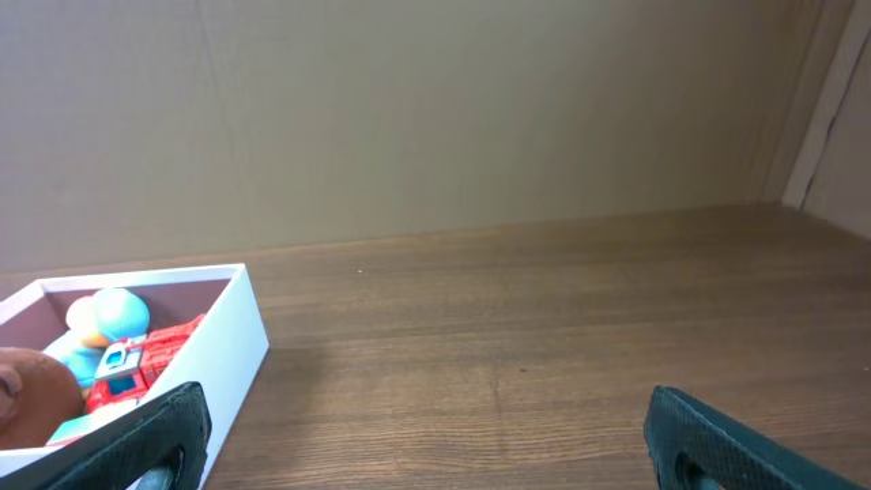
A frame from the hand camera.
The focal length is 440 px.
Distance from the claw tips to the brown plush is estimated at 314 mm.
